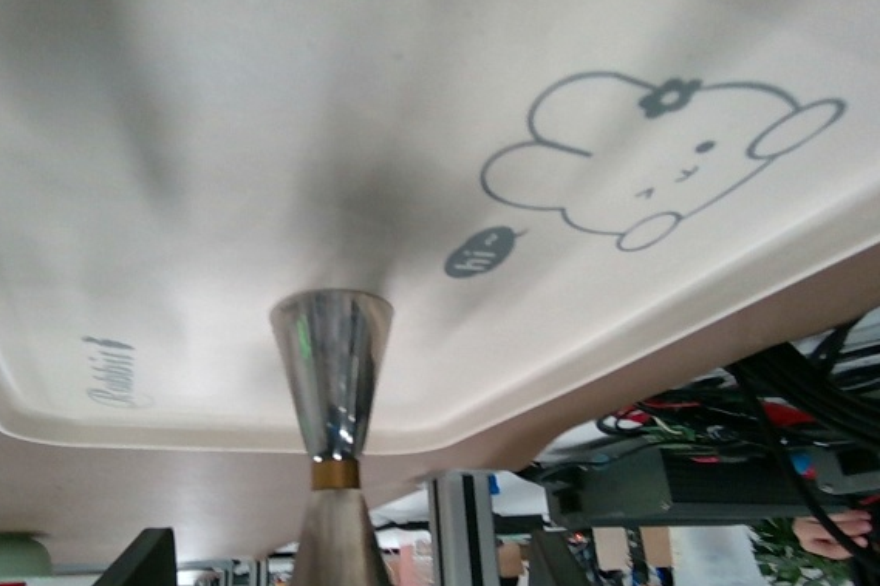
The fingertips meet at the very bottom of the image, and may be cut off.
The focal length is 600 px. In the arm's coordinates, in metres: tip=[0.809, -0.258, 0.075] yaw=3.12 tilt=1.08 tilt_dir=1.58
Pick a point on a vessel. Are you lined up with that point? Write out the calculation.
Vessel: pixel (330, 348)
Going straight down, the gripper lands at: (347, 468)
Offset right in the image ≈ -0.003 m
Offset up in the image ≈ 0.008 m
Image right, in the arm's axes = (cos(yaw), sin(yaw)) = (cos(3.12), sin(3.12)) = (-1.000, 0.022)
Image up, in the arm's axes = (-sin(yaw), cos(yaw)) = (-0.022, -1.000)
Move = offset right × image right + offset up × image up = -0.003 × (-1.000, 0.022) + 0.008 × (-0.022, -1.000) = (0.003, -0.008) m
Goal = tip + move = (0.809, -0.258) + (0.003, -0.008) = (0.812, -0.266) m
Length of the move = √(0.003² + (-0.008)²) = 0.009 m
Lined up (within 0.02 m)? 0.009 < 0.02, so yes
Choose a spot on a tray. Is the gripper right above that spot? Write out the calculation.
Tray: pixel (198, 146)
Going straight down, the gripper lands at: (347, 468)
Offset right in the image ≈ -0.021 m
Offset up in the image ≈ 0.082 m
Image right, in the arm's axes = (cos(yaw), sin(yaw)) = (cos(3.12), sin(3.12)) = (-1.000, 0.022)
Image up, in the arm's axes = (-sin(yaw), cos(yaw)) = (-0.022, -1.000)
Move = offset right × image right + offset up × image up = -0.021 × (-1.000, 0.022) + 0.082 × (-0.022, -1.000) = (0.019, -0.082) m
Goal = tip + move = (0.809, -0.258) + (0.019, -0.082) = (0.828, -0.340) m
Length of the move = √(0.019² + (-0.082)²) = 0.084 m
Lined up (within 0.02 m)? 0.084 ≥ 0.02, so no
